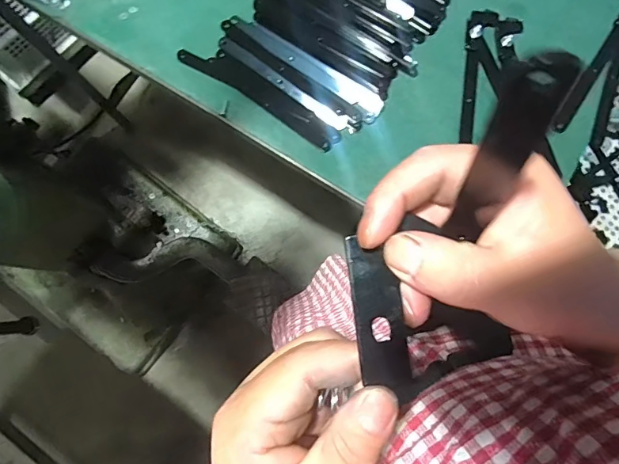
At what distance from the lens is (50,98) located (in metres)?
1.240

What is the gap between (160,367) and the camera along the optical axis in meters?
1.169

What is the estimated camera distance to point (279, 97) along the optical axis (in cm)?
58.1

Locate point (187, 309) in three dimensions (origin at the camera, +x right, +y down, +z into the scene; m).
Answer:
(-0.314, 0.201, 1.181)

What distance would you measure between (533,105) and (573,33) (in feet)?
0.398

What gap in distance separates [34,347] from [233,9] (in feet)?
3.424

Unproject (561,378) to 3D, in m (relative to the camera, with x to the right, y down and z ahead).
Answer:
(0.130, 0.075, 0.231)

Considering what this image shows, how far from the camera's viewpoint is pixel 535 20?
0.586 metres

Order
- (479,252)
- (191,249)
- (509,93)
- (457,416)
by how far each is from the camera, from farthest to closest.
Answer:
(191,249) > (509,93) > (457,416) > (479,252)

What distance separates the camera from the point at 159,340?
44.94 inches

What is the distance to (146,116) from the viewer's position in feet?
4.037

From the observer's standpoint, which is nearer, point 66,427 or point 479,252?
point 479,252

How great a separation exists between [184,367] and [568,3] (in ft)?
3.675

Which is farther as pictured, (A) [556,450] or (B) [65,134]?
(B) [65,134]

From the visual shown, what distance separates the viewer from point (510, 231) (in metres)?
0.173

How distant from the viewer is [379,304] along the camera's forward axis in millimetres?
180

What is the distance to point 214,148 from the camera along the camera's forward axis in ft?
4.054

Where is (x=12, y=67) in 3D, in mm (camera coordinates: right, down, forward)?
(-743, -412, 1132)

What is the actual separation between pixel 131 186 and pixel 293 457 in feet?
3.526

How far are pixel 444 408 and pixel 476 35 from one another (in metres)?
0.507

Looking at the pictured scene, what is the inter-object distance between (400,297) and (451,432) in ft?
0.336

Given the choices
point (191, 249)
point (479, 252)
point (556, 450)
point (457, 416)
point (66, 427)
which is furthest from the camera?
point (66, 427)

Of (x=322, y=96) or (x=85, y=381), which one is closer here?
(x=322, y=96)
